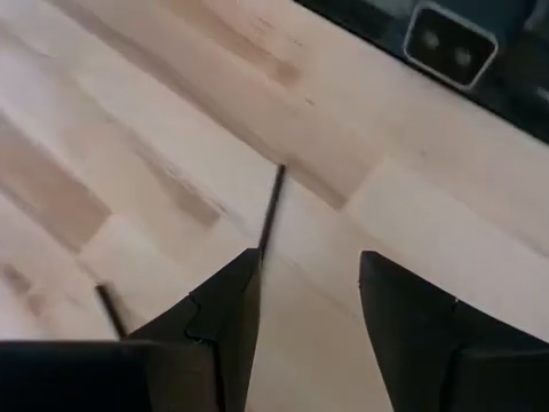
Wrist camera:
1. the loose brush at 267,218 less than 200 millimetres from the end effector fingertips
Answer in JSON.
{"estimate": true}
